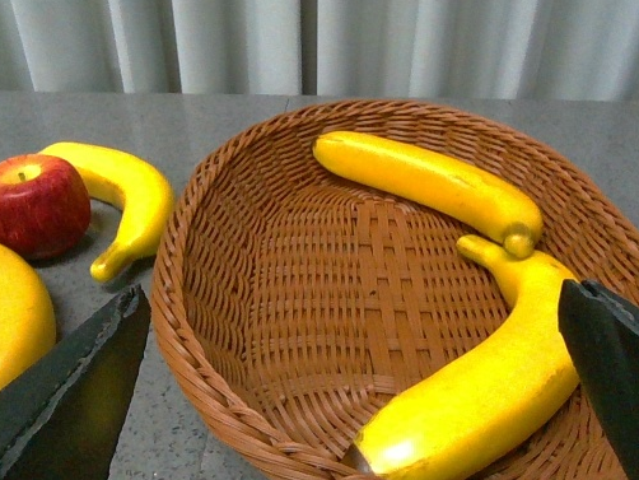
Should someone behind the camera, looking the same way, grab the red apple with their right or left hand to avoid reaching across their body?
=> left
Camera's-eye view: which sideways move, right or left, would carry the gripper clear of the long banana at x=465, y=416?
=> left
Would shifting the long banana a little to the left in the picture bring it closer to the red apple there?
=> yes
